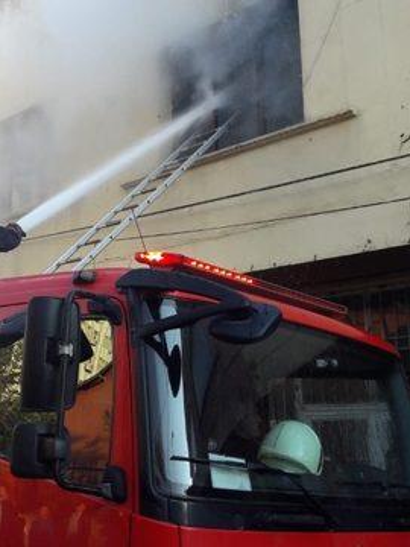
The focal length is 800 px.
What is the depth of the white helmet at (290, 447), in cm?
270.0
